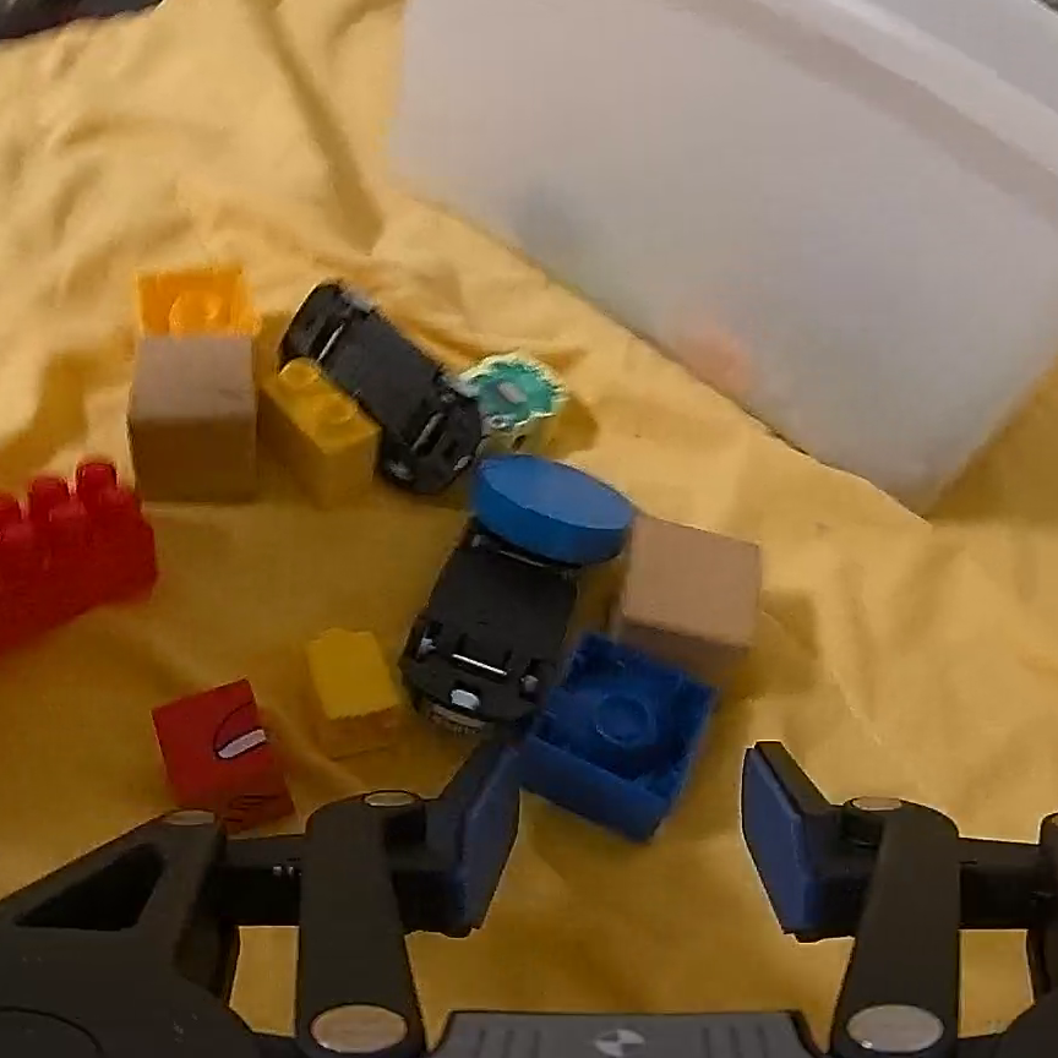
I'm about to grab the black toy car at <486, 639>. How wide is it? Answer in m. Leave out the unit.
0.030
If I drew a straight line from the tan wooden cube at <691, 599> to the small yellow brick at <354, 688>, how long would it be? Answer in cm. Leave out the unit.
7.0
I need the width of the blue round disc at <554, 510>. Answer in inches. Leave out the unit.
1.4
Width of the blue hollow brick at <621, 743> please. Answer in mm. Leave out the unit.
31
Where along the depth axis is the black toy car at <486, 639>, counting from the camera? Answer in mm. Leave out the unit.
178
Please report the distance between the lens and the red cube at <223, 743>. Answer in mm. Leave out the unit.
142
